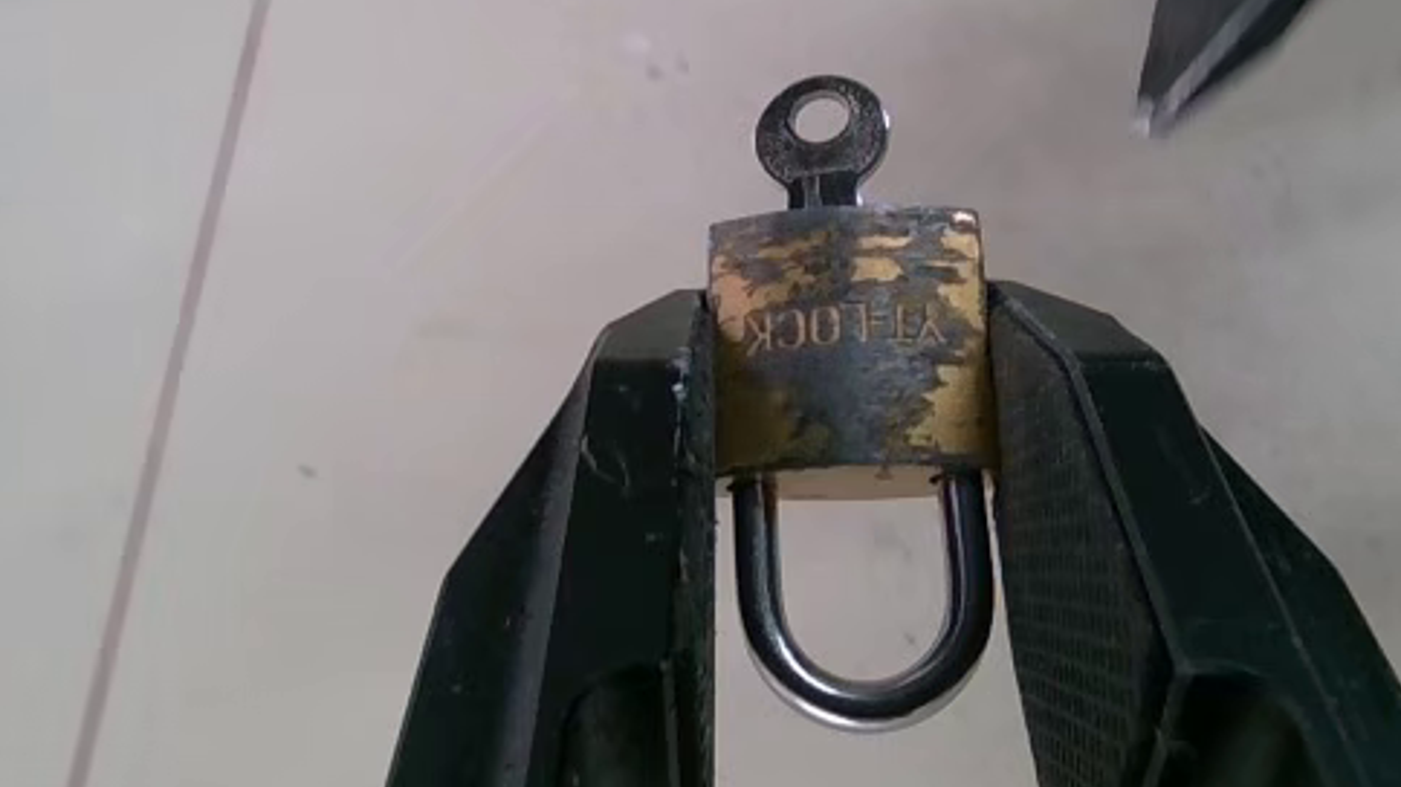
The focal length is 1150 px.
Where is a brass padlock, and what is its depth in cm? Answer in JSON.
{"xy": [855, 374], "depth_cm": 9.1}
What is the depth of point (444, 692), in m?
0.061
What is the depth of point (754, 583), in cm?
9.2
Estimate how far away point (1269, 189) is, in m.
0.197
